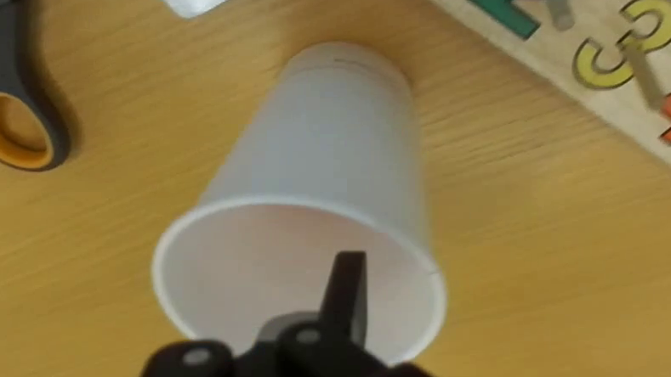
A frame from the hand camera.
What's the distance to point x=332, y=284 from the camera position in cm?
Approx. 13.8 cm
is point x=407, y=182 behind point x=267, y=284 depth-wise
No
Along the viewing direction, how far away is the white cup @ x=334, y=135 in cm?
Approx. 19.5 cm
Report the point-to-point distance between point x=550, y=107 and the white cup @ x=334, y=135. Give it in cm.
Approx. 11.5 cm
Work out how far point x=48, y=335 is from point x=407, y=182. Give it in cm.
Approx. 32.3 cm
